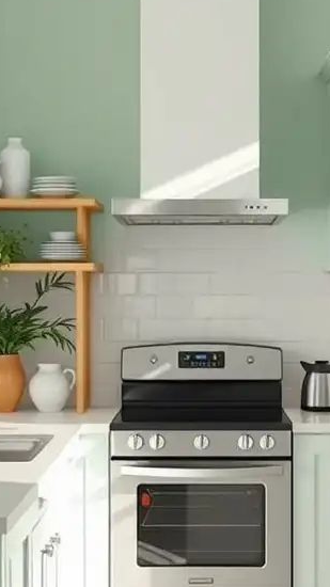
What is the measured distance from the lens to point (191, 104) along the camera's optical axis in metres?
4.44

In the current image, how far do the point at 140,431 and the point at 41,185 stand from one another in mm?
1114

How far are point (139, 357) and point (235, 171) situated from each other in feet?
2.79

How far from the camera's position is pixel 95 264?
14.9 ft

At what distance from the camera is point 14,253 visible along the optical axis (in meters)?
4.47

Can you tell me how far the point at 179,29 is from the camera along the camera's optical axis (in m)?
4.45

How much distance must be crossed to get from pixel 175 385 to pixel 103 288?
0.54 m

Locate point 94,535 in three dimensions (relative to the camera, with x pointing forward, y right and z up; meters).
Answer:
(4.14, -0.26, -0.90)

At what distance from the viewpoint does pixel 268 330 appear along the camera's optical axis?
4.76 meters

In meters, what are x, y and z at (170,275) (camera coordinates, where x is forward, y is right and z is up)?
(4.76, 0.02, 0.07)

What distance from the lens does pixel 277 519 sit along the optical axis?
4.09 metres

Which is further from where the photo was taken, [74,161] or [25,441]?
[74,161]

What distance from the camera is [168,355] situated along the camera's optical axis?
459cm

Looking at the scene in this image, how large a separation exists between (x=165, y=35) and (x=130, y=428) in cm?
156

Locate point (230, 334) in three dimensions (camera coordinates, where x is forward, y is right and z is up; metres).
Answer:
(4.75, 0.28, -0.18)

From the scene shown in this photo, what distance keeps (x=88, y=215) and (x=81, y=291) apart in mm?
365

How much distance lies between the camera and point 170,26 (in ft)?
14.6

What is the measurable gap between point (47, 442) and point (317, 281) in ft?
5.18

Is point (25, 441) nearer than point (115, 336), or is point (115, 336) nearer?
point (25, 441)

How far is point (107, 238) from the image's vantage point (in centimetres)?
478
